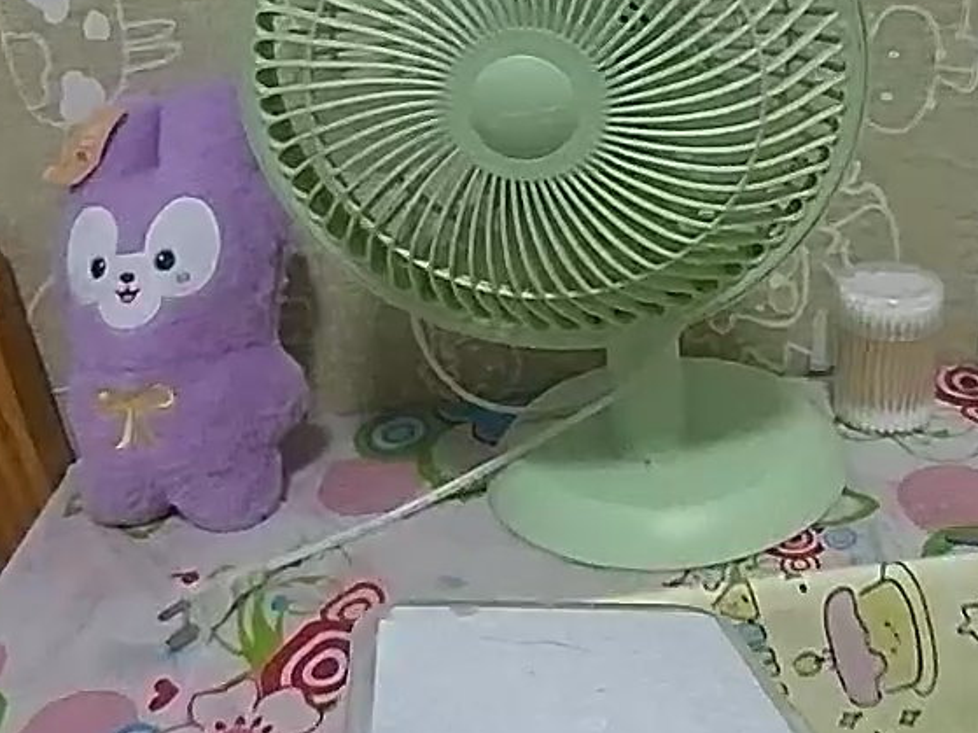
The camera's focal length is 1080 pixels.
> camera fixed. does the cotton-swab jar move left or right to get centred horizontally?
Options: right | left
left
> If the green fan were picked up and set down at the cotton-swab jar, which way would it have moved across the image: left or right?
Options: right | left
right
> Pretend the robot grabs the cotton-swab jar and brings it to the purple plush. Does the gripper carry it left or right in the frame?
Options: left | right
left
